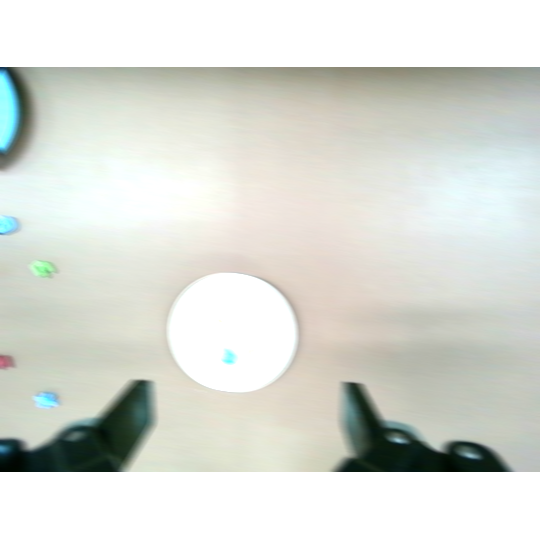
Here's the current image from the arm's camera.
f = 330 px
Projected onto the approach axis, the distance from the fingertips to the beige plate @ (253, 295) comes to 38 cm.
